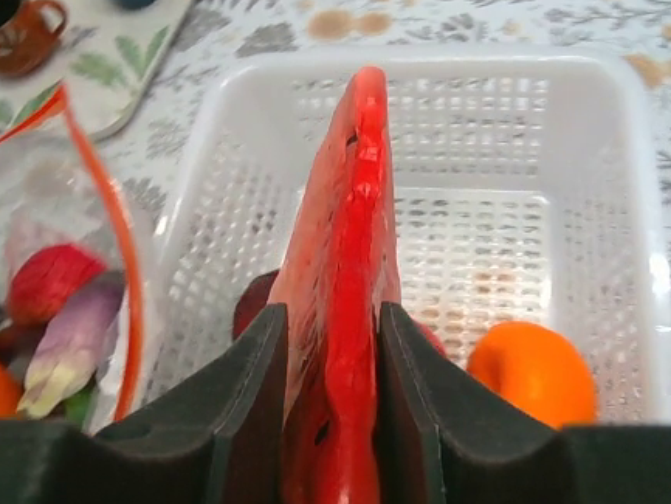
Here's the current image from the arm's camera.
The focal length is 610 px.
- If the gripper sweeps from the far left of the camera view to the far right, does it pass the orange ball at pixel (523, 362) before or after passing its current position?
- After
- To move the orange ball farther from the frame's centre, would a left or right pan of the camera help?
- Left
